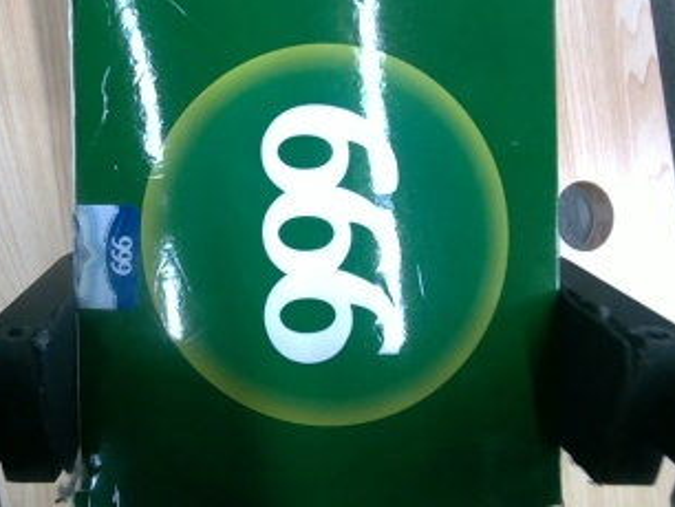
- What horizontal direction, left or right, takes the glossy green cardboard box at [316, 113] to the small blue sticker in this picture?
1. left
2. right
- 1
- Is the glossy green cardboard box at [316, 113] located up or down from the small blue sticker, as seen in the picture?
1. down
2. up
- 2
